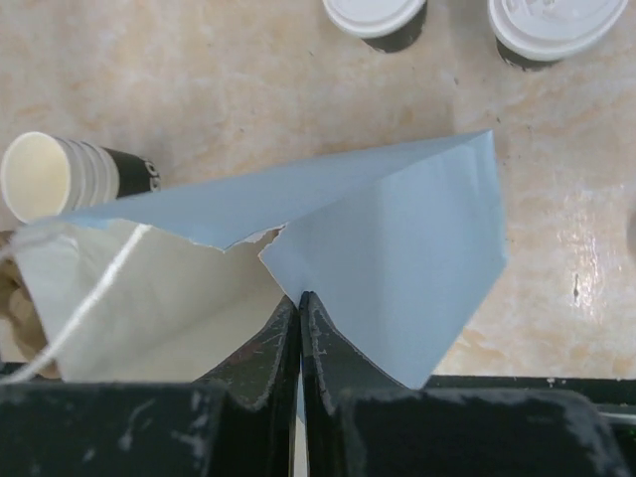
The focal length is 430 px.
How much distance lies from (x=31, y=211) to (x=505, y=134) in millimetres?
467

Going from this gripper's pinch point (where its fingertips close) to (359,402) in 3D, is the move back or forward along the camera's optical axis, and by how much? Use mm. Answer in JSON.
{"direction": "back", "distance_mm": 115}

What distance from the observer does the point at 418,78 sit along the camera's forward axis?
1.434ft

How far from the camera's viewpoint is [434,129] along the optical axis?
438 millimetres

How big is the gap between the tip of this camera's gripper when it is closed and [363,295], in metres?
0.040

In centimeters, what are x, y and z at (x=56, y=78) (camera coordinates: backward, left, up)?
(-58.5, 36.2, 22.2)

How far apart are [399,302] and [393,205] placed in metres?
0.047

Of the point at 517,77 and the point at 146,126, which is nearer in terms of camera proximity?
the point at 517,77

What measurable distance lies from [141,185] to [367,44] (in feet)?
0.967

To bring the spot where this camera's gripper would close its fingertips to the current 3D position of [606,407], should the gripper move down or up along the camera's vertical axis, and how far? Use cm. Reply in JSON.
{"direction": "down", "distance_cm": 14.4}

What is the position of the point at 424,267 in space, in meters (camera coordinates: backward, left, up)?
(-0.237, -0.059, -0.016)

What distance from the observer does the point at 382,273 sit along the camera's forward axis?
19.5 cm

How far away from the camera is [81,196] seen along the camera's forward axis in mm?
410

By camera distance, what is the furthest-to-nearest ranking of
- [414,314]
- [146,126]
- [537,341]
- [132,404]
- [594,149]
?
[146,126] > [537,341] > [594,149] > [414,314] > [132,404]

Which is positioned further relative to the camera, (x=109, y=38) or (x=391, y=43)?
(x=109, y=38)

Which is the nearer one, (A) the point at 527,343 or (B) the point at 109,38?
(A) the point at 527,343

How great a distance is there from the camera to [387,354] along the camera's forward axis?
19.3cm

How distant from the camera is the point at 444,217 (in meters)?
0.269

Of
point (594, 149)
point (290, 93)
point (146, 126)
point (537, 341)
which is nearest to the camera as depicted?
point (594, 149)

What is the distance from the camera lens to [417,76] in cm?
43.7

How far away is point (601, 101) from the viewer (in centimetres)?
39.0

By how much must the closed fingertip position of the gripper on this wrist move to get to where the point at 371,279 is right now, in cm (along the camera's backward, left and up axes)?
(-3.8, -2.9, 0.4)

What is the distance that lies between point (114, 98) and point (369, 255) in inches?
19.92

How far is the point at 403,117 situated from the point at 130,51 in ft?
1.180

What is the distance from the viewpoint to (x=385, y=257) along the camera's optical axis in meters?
0.198

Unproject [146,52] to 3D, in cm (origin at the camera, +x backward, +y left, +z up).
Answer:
(-53.4, 21.5, 23.4)

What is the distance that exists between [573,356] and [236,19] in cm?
50.9
